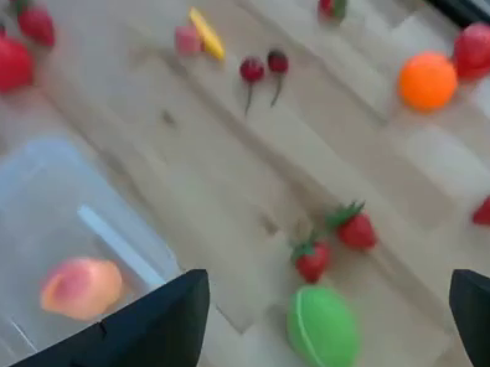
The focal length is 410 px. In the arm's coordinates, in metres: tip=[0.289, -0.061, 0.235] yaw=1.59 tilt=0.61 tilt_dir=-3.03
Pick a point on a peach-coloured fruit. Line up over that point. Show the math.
Peach-coloured fruit: pixel (83, 287)
Where the gripper would land: (334, 307)
Error right in the picture ≈ -0.195 m
Error up in the picture ≈ 0.015 m
Picture right, in the arm's axes = (cos(yaw), sin(yaw)) = (cos(1.59), sin(1.59)) = (-0.019, 1.000)
Picture up, in the arm's axes = (-sin(yaw), cos(yaw)) = (-1.000, -0.019)
Move = error right * picture right + error up * picture up = -0.195 * (-0.019, 1.000) + 0.015 * (-1.000, -0.019) = (-0.011, -0.195) m
Target = tip + move = (0.289, -0.061) + (-0.011, -0.195) = (0.278, -0.256) m
Length of the move = sqrt((-0.011)^2 + (-0.195)^2) = 0.195 m
Lined up before the move (within 0.02 m)? 0.195 >= 0.02, so no
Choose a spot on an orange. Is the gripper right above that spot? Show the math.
Orange: pixel (427, 75)
Where the gripper would land: (334, 307)
Error right in the picture ≈ 0.085 m
Error up in the picture ≈ 0.202 m
Picture right, in the arm's axes = (cos(yaw), sin(yaw)) = (cos(1.59), sin(1.59)) = (-0.019, 1.000)
Picture up, in the arm's axes = (-sin(yaw), cos(yaw)) = (-1.000, -0.019)
Move = error right * picture right + error up * picture up = 0.085 * (-0.019, 1.000) + 0.202 * (-1.000, -0.019) = (-0.204, 0.081) m
Target = tip + move = (0.289, -0.061) + (-0.204, 0.081) = (0.085, 0.020) m
Length of the move = sqrt((-0.204)^2 + 0.081^2) = 0.219 m
Lined up (within 0.02 m)? 0.219 >= 0.02, so no
